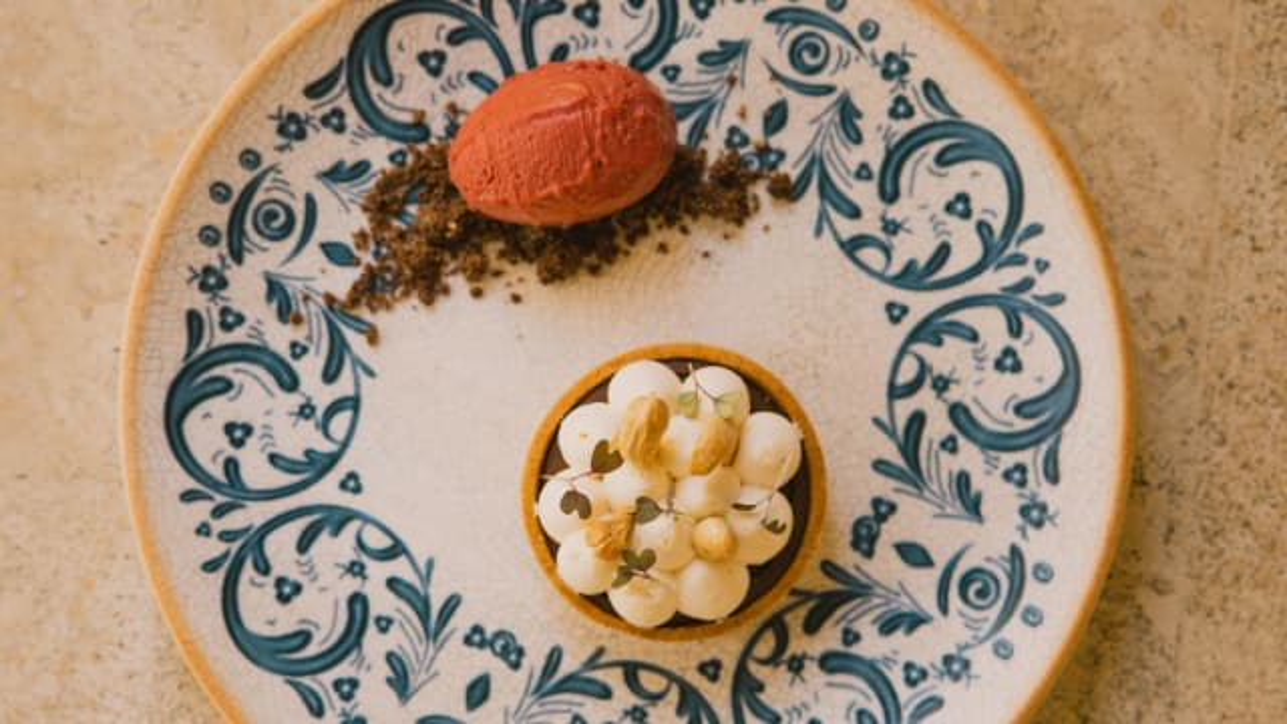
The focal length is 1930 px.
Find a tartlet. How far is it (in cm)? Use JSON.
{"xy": [674, 493], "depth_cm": 50.3}
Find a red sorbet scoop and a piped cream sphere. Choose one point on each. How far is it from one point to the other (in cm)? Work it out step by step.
Red sorbet scoop: pixel (564, 143), depth ≈ 50.3 cm
Piped cream sphere: pixel (757, 523), depth ≈ 50.4 cm
Difference across the image ≈ 11.1 cm
Depth difference = 50.4 − 50.3 = 0.1 cm
Total distance = √(difference across the image² + depth difference²) = √(11.1² + 0.1²) = 11.1 cm
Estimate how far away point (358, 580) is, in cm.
53.7
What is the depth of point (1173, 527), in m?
0.558
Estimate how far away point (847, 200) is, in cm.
54.1
